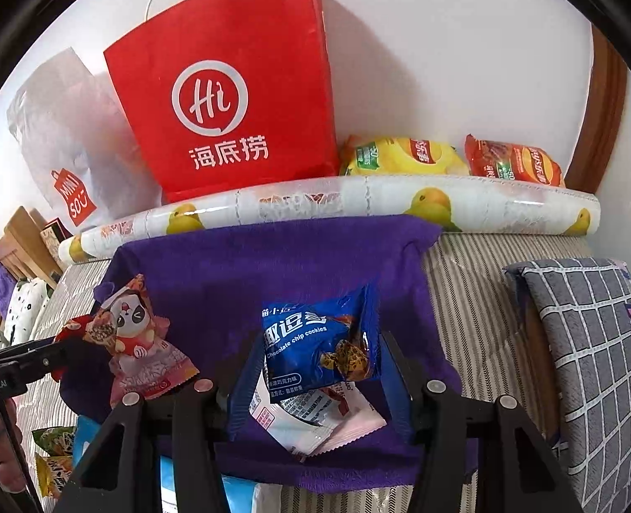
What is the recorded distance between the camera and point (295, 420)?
122 millimetres

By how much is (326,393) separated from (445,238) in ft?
0.680

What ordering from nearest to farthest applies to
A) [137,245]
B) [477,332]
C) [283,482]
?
1. [283,482]
2. [477,332]
3. [137,245]

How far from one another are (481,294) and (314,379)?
0.180 m

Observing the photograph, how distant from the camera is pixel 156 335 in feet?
0.517

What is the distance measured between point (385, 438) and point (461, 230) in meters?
0.209

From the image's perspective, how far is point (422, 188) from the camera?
0.213 meters

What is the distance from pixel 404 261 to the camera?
192 mm

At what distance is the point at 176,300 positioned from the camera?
0.228m

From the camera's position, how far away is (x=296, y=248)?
9.26 inches

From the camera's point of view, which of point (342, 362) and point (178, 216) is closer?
point (342, 362)

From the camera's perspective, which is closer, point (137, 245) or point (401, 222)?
point (401, 222)

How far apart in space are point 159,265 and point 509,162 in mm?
464

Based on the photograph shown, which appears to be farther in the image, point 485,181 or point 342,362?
point 485,181

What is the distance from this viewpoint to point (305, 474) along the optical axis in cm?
9.9

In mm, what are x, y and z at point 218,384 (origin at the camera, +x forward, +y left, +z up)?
(73, 33, -42)

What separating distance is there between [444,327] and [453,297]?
0.032m

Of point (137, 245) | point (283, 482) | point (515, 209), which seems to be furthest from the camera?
point (137, 245)

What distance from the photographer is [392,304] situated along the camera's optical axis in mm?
185

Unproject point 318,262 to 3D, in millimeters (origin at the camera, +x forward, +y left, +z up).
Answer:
(231, -3, -5)

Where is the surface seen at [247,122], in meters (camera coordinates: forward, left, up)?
(0.217, 0.065, 0.130)

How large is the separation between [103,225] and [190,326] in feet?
0.731

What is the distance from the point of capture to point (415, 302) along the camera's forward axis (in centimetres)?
16.8
